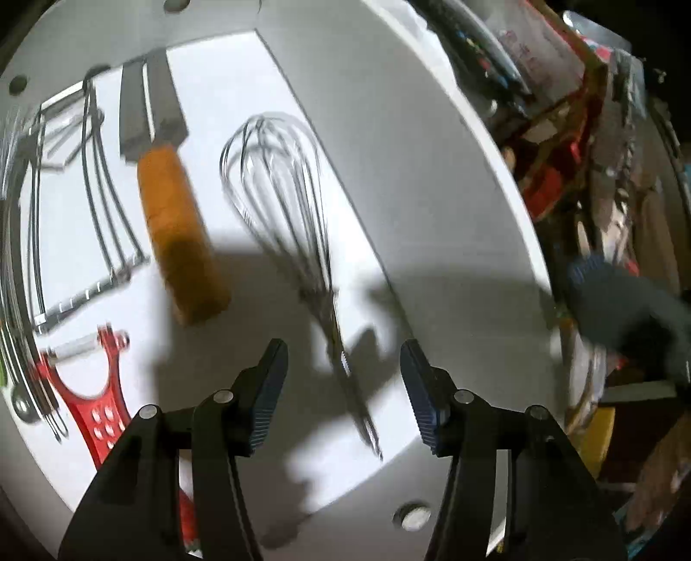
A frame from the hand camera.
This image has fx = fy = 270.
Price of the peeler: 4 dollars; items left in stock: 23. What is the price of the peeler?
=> The peeler costs 4 dollars.
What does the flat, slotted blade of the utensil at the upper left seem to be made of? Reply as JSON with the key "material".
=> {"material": "metal"}
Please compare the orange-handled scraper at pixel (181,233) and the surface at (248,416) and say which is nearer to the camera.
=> The closer one is the surface at (248,416).
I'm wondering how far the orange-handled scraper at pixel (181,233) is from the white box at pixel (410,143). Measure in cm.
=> Just about 11.1 cm.
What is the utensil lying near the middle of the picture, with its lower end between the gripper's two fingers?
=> It is a whisk.
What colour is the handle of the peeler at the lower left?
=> Red
